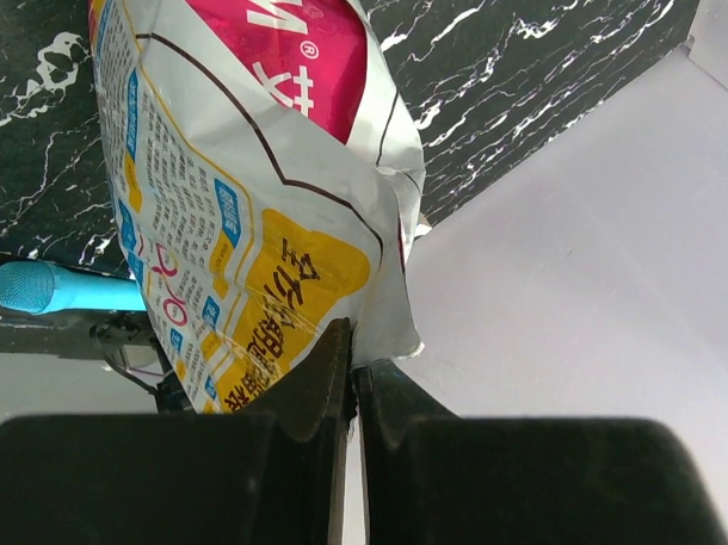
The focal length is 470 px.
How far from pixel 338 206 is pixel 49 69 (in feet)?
0.90

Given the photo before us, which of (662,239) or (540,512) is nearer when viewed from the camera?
(540,512)

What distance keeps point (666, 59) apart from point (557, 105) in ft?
0.66

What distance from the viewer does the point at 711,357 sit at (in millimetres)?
611

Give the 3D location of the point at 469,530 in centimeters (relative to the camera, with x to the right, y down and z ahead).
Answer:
(0.7, 1.6, 2.9)

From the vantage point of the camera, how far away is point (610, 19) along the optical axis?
532mm

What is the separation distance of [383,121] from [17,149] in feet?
0.94

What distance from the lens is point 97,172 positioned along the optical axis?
36.9cm

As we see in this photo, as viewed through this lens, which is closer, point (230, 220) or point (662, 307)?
point (230, 220)

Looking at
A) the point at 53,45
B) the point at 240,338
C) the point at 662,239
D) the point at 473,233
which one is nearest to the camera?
the point at 240,338

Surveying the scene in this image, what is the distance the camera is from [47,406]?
64.1 centimetres

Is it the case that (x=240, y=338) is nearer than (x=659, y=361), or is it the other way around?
(x=240, y=338)

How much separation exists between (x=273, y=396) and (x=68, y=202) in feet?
1.25

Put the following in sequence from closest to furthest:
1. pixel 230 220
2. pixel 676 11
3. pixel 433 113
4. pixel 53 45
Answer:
pixel 230 220 → pixel 53 45 → pixel 433 113 → pixel 676 11

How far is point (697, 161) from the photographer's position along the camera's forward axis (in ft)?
2.16

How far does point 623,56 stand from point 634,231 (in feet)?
0.78

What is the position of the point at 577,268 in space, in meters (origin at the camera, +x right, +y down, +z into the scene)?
(0.315, -0.005, 0.693)

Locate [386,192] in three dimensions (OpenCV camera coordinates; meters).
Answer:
(0.006, -0.021, 0.124)

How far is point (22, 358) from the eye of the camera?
1.714 feet

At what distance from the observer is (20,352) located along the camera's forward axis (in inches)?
20.07

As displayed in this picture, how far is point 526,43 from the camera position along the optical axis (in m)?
0.49

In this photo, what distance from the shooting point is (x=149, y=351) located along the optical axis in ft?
2.04

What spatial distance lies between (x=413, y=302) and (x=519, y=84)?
1.223 feet
